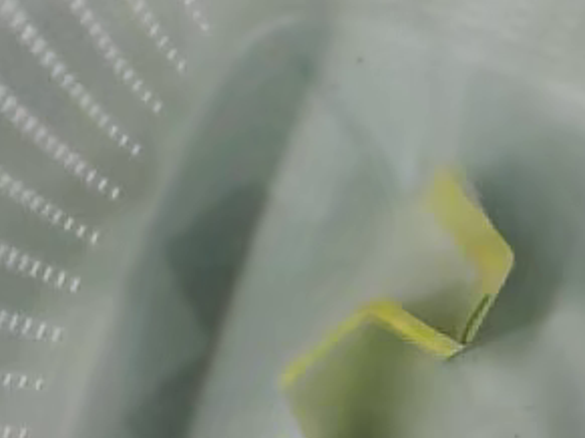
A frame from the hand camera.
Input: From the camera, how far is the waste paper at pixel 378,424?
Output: 21.2 cm
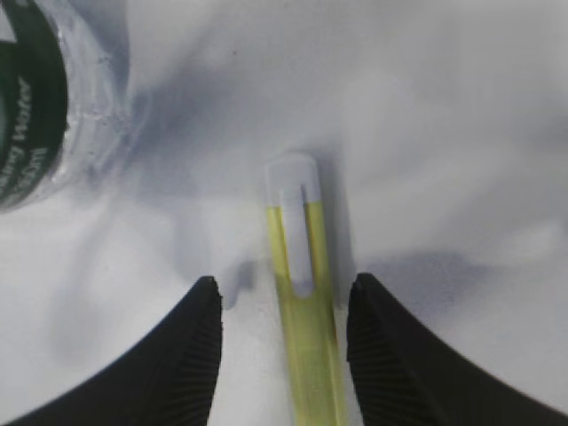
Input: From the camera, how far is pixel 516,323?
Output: 12.5 cm
